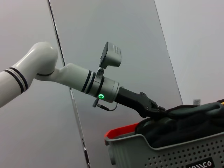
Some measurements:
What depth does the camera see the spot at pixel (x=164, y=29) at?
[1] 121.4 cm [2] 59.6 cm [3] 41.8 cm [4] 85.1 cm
4
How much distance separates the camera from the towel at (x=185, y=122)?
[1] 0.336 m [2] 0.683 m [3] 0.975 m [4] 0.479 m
4
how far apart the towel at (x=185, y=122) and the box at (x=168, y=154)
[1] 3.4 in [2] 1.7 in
1
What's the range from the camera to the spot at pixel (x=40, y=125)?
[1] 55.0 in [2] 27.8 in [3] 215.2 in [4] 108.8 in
2
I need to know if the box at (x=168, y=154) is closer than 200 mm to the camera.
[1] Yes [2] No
2
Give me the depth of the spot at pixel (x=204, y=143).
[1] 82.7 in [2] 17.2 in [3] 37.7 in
2
